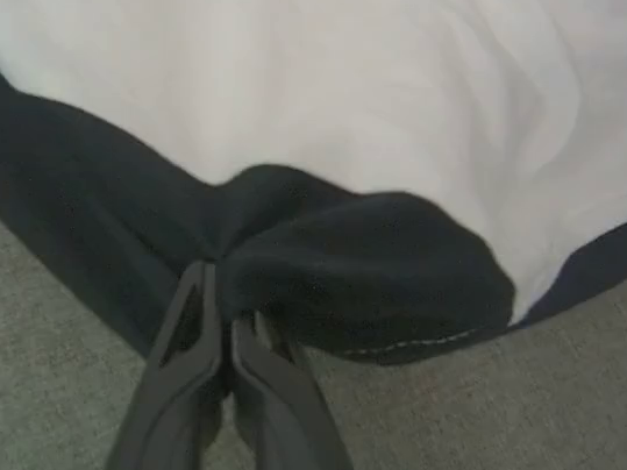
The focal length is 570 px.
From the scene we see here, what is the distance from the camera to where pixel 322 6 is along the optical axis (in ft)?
0.594

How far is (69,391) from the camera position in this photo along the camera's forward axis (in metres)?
0.137

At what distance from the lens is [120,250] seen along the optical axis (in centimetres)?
13.3

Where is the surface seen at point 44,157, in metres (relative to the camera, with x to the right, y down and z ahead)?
(-0.069, -0.019, 0.140)

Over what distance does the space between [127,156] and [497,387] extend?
4.80 inches

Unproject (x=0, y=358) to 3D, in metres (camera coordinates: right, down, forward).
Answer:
(-0.076, 0.030, 0.134)

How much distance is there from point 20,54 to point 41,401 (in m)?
0.092

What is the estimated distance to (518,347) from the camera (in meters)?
0.182

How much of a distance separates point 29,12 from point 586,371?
0.643 ft

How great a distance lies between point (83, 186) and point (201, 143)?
33mm

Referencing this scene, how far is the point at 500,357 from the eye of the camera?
0.178 m

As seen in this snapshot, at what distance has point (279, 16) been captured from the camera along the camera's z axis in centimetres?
17.7

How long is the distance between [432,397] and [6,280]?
11.8 centimetres

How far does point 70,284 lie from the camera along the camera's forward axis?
0.142m

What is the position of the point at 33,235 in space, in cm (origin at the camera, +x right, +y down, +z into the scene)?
(-7.3, 0.0, 14.2)

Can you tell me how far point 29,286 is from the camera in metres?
0.141

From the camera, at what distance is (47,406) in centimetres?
13.5

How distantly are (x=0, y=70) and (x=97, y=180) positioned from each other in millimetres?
46
